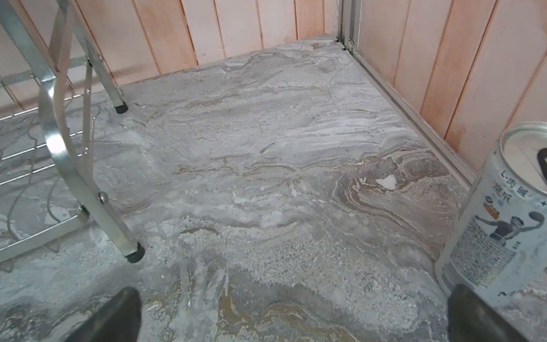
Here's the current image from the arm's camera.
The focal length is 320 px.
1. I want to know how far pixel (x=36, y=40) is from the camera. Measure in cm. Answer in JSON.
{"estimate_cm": 23.4}
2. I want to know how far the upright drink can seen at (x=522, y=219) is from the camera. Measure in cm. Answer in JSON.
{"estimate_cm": 16.6}
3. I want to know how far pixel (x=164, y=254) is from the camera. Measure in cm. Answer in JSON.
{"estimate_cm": 32.3}
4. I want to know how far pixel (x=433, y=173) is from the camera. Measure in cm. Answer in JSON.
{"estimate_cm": 34.0}
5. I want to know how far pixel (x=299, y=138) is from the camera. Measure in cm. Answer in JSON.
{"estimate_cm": 39.3}
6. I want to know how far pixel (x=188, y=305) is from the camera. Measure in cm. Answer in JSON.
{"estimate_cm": 29.2}
